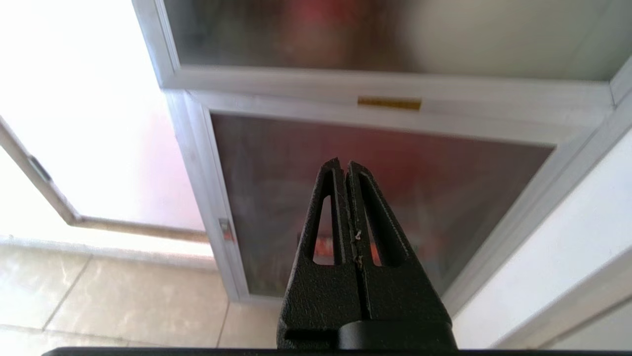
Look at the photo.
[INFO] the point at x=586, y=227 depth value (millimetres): 522
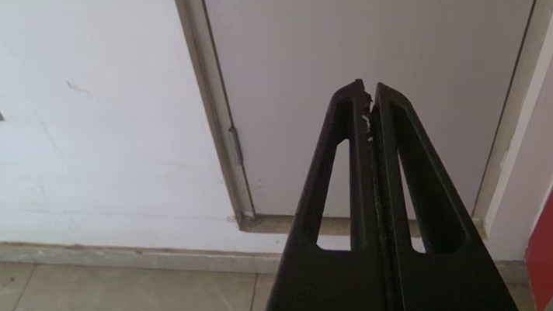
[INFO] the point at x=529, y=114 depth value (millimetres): 845
